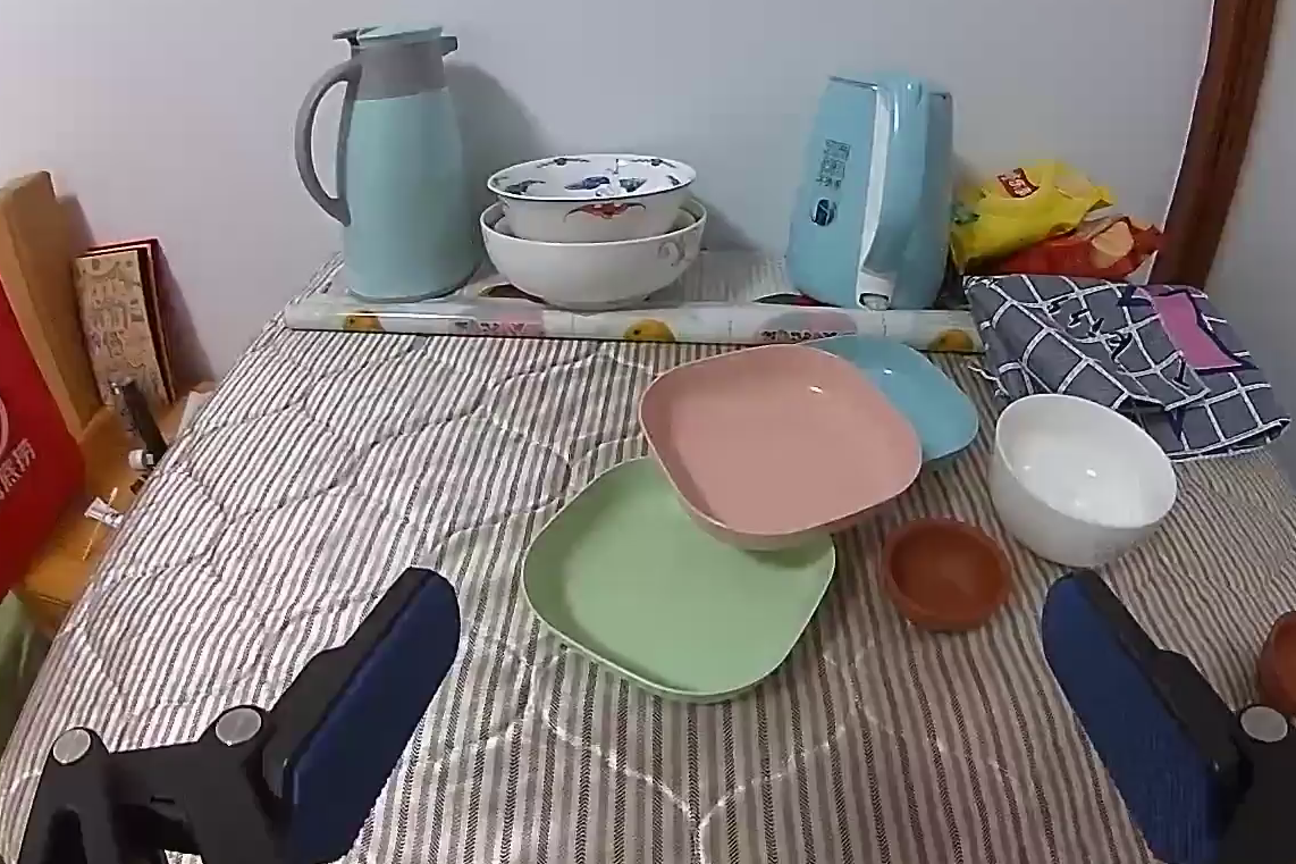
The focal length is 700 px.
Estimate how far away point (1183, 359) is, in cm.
52.4
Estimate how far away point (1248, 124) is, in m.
0.624
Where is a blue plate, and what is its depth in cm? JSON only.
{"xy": [918, 388], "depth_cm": 50.4}
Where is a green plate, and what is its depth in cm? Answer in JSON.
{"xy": [684, 614], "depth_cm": 34.3}
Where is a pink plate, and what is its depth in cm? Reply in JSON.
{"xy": [779, 445], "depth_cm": 40.7}
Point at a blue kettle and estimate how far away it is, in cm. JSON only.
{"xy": [874, 199], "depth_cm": 54.3}
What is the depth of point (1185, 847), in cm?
5.7
